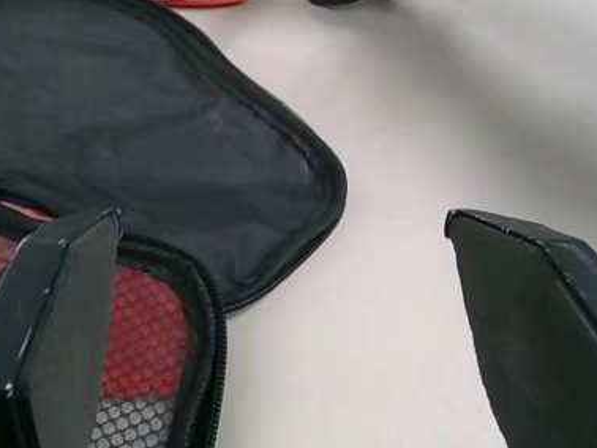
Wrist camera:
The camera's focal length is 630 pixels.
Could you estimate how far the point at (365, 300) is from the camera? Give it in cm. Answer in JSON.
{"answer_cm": 24.4}
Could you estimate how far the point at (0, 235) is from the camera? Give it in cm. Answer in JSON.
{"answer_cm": 21.8}
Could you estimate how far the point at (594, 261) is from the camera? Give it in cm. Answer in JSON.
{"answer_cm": 7.8}
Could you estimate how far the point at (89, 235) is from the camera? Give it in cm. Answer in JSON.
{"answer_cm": 8.1}
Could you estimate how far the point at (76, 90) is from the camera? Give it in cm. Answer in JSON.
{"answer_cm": 30.4}
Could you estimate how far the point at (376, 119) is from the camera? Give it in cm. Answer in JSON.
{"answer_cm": 33.6}
